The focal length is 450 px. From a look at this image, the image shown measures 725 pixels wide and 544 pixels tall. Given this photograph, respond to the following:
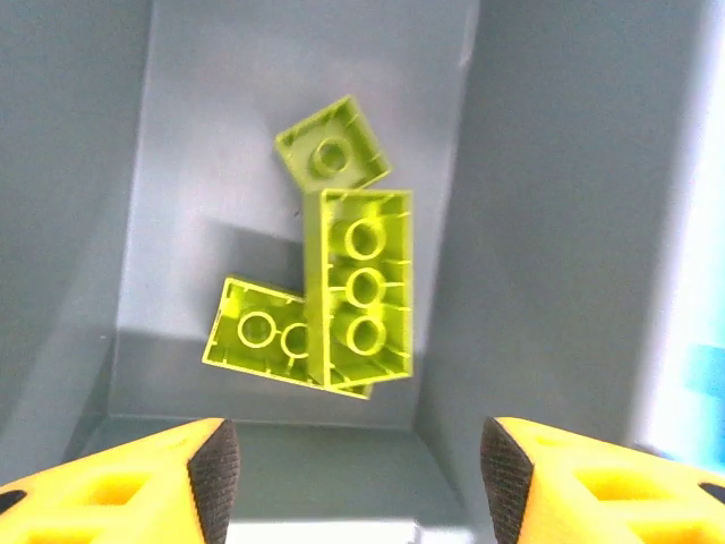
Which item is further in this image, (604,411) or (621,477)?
(604,411)

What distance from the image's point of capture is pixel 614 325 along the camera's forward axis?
0.104m

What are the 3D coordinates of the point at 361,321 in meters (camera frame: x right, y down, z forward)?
(0.002, 0.017, 0.156)

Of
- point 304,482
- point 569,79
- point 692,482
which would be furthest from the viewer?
point 304,482

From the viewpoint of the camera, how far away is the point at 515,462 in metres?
0.075

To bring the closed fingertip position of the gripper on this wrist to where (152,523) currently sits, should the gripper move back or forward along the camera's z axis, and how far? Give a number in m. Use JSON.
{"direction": "back", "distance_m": 0.036}

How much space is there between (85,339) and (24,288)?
46 mm

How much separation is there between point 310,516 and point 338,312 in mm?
68

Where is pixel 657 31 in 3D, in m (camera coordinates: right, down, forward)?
(0.070, -0.056, 0.103)

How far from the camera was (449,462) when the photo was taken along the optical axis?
0.170 m

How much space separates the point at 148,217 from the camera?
6.67 inches

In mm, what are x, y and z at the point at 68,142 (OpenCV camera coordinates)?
(-70, -32, 108)

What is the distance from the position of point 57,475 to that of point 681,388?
0.383 feet

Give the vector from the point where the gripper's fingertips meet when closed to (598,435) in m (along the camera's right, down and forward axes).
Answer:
(0.056, 0.003, 0.011)

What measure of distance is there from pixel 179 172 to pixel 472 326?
0.126 metres

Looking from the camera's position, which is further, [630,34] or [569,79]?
[569,79]

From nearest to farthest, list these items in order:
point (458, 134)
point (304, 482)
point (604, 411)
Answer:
point (604, 411) < point (304, 482) < point (458, 134)

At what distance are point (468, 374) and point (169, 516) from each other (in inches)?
4.83

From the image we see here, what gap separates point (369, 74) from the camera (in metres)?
0.185

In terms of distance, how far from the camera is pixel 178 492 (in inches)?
2.55

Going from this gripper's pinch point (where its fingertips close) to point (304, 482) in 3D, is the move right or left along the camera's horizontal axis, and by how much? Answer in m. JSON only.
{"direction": "left", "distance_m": 0.019}

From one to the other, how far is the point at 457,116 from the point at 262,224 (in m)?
0.098

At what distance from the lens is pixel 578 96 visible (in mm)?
126

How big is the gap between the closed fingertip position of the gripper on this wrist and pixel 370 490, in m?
0.082

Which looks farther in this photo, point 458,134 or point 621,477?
point 458,134

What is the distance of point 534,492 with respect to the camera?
0.068 meters

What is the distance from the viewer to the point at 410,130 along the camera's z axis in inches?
7.55
